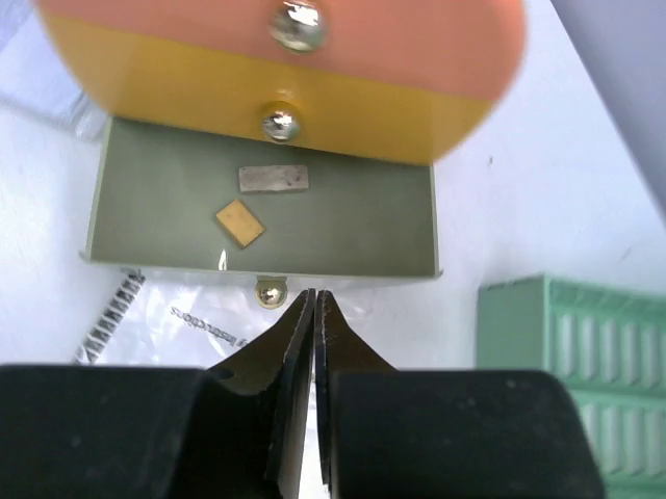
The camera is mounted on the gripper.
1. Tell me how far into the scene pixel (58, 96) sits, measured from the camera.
330 mm or so.
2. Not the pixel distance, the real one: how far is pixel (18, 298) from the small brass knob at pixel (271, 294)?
That's roughly 191 mm.
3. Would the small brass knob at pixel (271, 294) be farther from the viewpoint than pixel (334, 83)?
yes
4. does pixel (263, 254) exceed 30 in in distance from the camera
no
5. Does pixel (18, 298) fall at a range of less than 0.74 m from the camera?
yes
